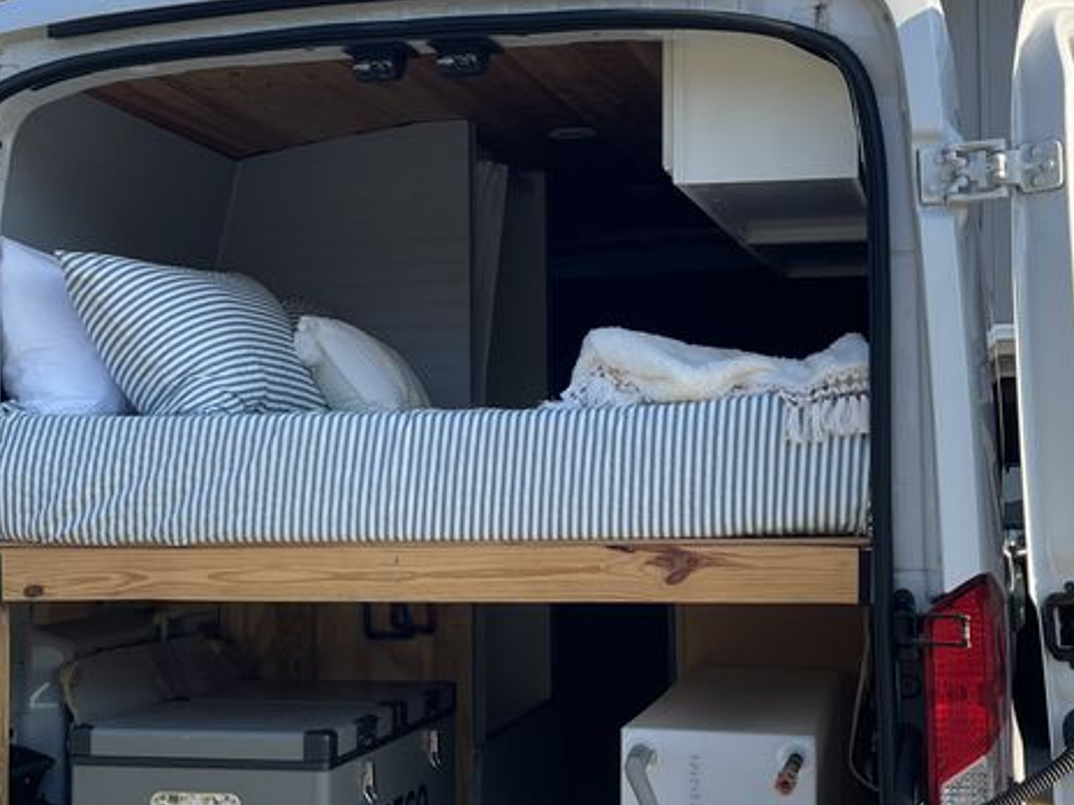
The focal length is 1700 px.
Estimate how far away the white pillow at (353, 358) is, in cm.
374.6
